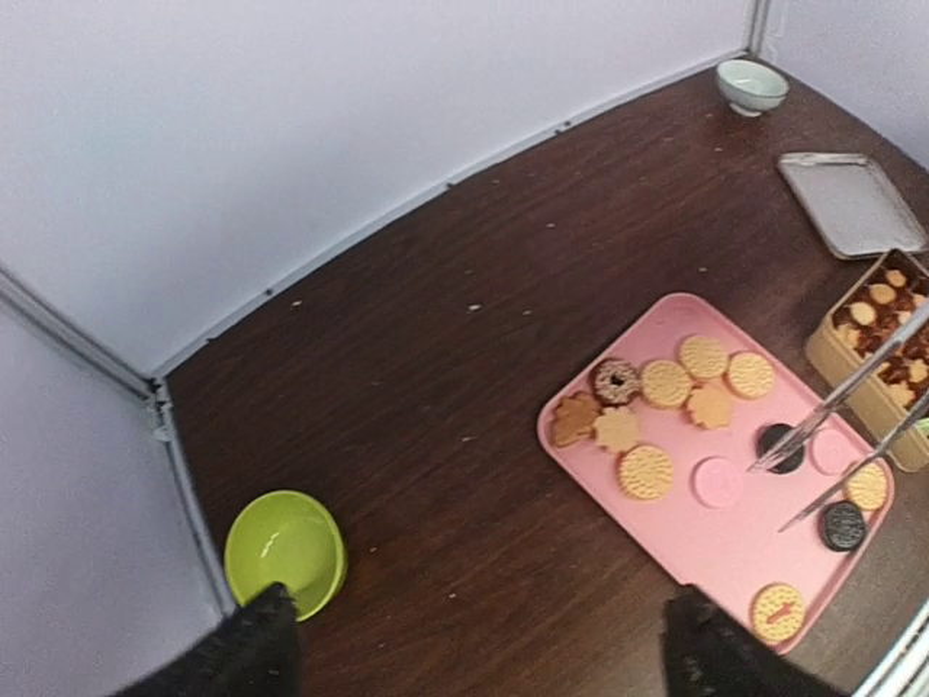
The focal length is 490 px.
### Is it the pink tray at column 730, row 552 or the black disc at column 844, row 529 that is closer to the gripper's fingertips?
the pink tray

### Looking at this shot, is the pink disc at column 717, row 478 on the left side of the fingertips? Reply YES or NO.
NO

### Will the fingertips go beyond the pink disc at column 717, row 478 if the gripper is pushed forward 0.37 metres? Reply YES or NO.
YES

